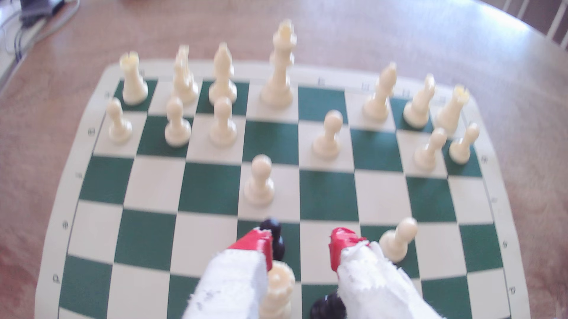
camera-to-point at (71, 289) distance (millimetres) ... 163
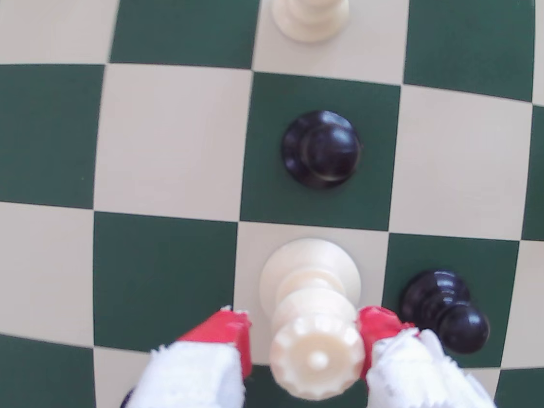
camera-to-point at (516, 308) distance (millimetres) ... 149
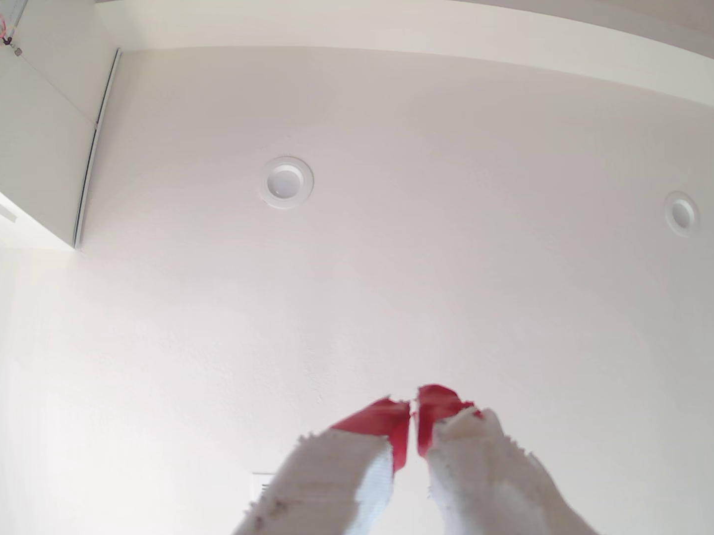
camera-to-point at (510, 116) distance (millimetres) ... 998
